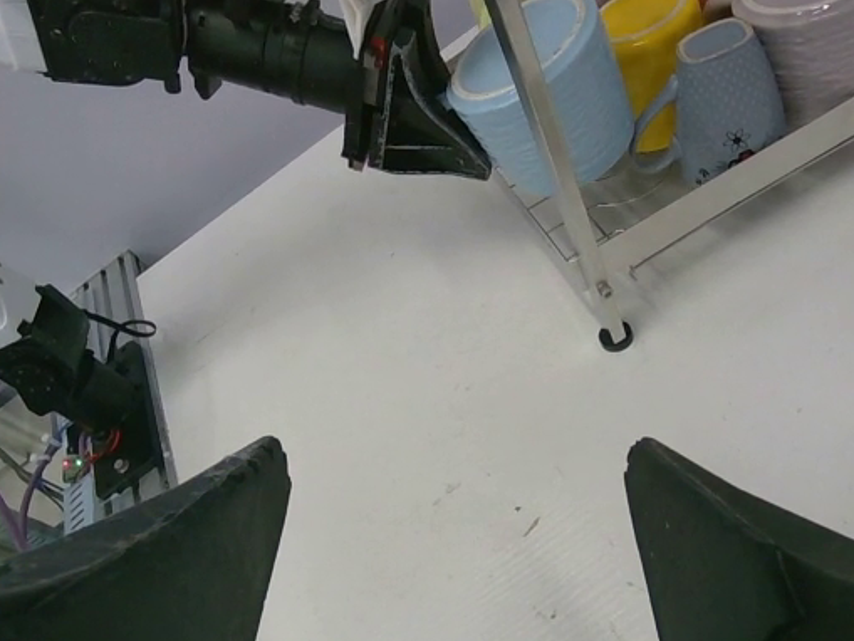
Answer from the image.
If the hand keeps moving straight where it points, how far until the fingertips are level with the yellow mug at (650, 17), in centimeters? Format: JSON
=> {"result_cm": 38.7}
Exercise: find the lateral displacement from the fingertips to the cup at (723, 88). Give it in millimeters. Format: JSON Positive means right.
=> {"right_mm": 157}
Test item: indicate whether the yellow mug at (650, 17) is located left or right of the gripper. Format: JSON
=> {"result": "right"}
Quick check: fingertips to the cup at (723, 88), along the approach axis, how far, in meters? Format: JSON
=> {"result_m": 0.299}
